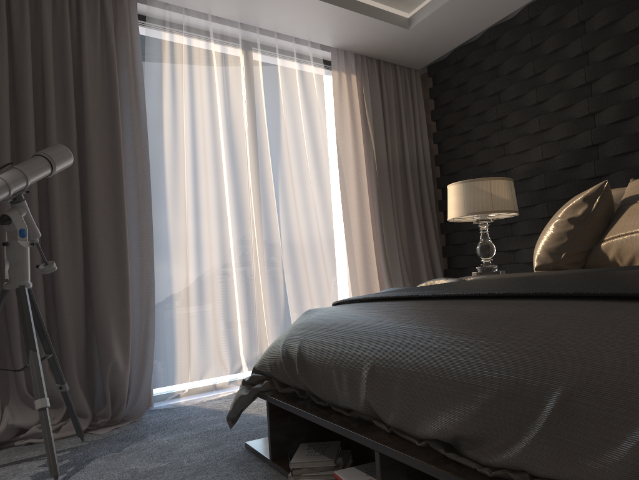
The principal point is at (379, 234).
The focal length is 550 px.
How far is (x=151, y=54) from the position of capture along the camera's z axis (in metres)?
3.41

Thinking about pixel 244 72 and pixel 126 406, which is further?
pixel 244 72

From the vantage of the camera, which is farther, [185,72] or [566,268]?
[185,72]

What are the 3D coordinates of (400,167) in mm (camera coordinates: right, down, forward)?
(177, -580, 4738)

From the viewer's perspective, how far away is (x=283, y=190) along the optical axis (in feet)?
13.0

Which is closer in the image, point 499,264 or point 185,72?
point 185,72

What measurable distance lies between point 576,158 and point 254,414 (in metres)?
2.49

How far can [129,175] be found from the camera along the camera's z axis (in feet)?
10.5

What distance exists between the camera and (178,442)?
247 cm

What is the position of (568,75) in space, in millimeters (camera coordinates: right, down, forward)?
(1236, -1039, 3601)

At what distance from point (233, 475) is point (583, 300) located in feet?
4.71

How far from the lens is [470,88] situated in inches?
173

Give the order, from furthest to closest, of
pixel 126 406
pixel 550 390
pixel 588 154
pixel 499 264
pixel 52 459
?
pixel 499 264 → pixel 588 154 → pixel 126 406 → pixel 52 459 → pixel 550 390

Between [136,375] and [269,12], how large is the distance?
2.45m

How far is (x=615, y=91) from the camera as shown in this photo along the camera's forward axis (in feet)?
10.9

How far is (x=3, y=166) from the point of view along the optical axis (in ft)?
7.42

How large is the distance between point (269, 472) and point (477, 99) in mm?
3282

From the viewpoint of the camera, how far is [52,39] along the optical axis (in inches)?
120

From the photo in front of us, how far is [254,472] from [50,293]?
1.65m

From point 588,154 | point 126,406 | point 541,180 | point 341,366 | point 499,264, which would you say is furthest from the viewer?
point 499,264

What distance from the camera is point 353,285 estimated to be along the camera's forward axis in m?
4.24

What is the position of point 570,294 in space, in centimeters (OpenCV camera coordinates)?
(43, 14, 125)

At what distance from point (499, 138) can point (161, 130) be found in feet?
7.74
